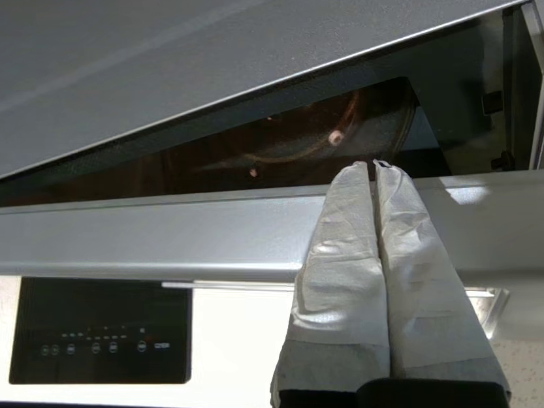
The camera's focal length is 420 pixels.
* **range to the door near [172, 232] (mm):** 164
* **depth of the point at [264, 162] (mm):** 429
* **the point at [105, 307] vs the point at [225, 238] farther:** point at [105, 307]
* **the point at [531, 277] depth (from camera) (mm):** 99
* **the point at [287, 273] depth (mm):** 136
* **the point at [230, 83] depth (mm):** 163
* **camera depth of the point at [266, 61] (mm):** 157
